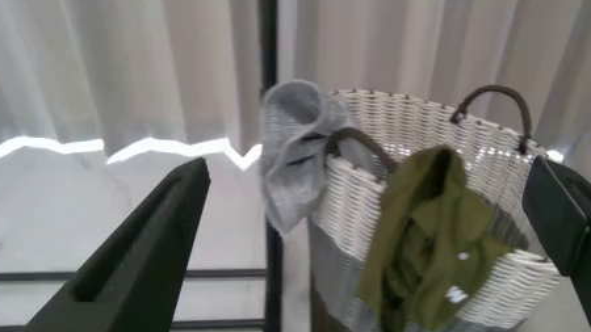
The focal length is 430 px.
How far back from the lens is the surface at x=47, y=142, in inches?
57.8 inches.

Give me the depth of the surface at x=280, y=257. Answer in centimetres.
100.0 centimetres.

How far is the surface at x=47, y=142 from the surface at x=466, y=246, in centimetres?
143.1 centimetres.

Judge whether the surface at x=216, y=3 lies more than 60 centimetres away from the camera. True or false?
True.

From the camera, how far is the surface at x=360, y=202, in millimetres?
558 millimetres.

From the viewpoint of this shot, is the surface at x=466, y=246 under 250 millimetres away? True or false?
False.

